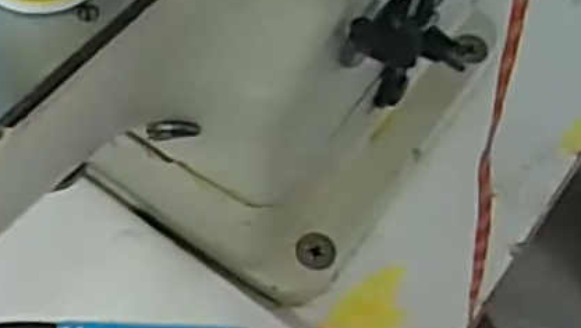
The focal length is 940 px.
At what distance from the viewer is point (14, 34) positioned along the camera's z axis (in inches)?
8.81

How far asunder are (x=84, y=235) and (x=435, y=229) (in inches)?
5.40

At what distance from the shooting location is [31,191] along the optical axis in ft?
0.80

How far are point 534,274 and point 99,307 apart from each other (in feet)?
1.15

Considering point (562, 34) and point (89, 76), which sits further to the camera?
point (562, 34)

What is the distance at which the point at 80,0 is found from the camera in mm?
228

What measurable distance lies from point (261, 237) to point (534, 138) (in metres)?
0.14

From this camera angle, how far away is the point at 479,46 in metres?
0.41

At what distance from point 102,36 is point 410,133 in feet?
0.62

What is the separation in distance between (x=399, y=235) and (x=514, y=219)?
52 millimetres

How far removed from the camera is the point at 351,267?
373 millimetres

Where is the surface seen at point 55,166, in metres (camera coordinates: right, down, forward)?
(-0.062, 0.001, 0.244)

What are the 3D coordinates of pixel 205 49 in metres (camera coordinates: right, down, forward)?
(-0.023, -0.031, 0.256)

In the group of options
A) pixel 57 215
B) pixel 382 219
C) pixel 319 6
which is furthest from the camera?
pixel 382 219

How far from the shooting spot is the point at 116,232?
0.34 meters

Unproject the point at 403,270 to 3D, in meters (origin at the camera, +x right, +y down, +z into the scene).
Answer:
(0.044, 0.041, 0.368)

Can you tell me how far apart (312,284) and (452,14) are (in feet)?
0.46

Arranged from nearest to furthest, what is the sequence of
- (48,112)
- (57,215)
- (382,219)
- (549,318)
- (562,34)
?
(48,112) < (57,215) < (382,219) < (562,34) < (549,318)

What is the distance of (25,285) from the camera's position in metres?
0.33

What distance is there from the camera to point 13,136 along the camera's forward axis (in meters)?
0.22

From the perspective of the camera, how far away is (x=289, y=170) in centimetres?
30.9

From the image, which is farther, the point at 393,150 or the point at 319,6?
the point at 393,150

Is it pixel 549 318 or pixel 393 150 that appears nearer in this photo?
pixel 393 150
